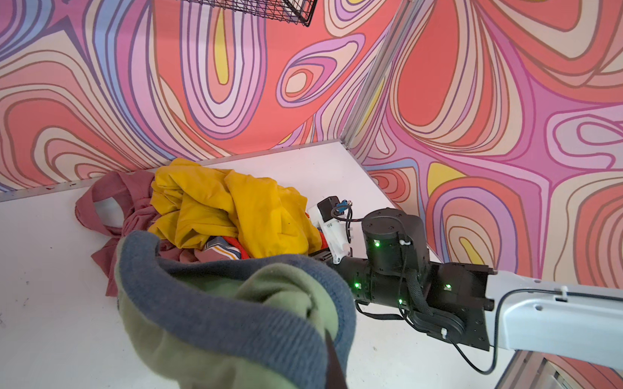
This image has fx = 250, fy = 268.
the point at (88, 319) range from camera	36.9cm
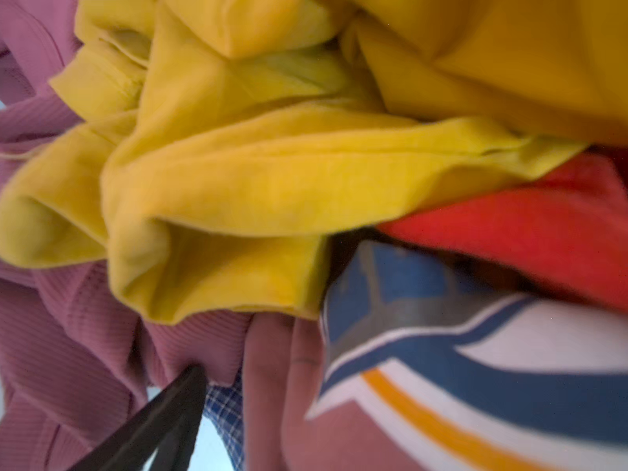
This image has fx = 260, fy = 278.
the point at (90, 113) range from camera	9.3cm
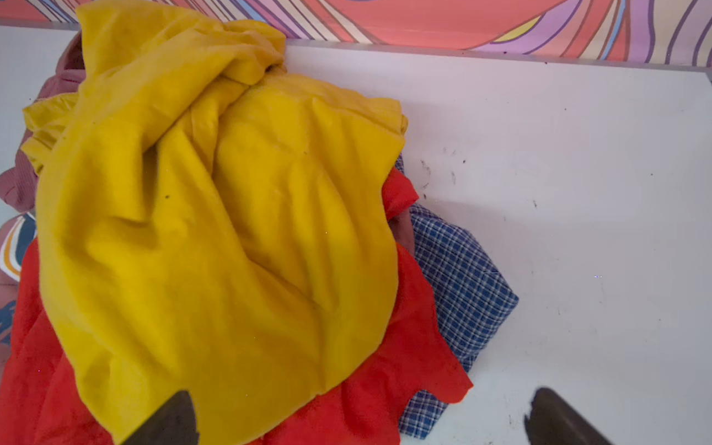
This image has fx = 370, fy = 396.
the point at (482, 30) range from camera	42.8cm
